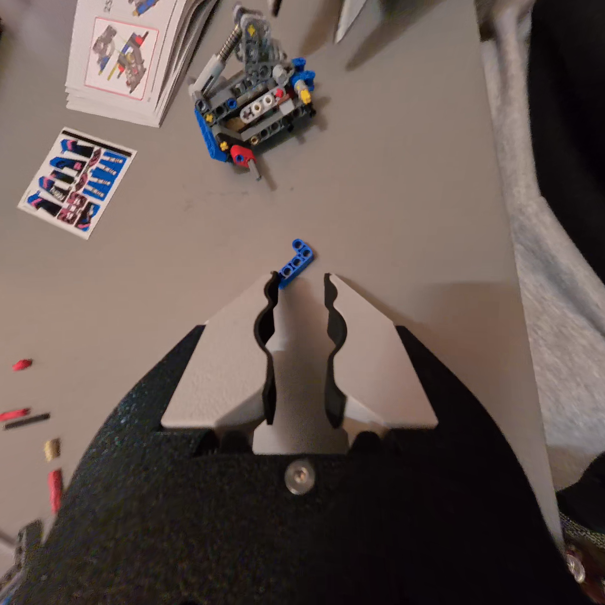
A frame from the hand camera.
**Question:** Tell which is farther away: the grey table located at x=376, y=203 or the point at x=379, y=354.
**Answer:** the grey table located at x=376, y=203

